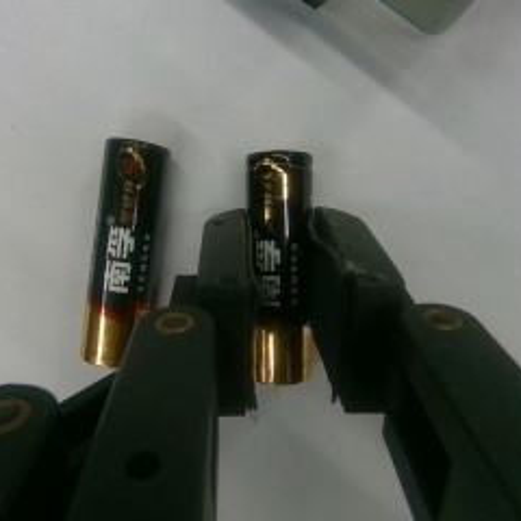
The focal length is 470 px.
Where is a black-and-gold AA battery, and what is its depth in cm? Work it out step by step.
Position in the image: (122, 285)
Edge pixels: (94, 250), (153, 257)
Size in the image = √((153 - 94)² + (257 - 250)²) = 59 px
Physical size ≈ 1.2 cm
Depth = focal length · physical size / size in the image = 470 · 1.2 / 59 = 9.6 cm
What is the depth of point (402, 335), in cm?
7.2
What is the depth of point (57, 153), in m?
0.110
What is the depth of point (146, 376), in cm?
6.1
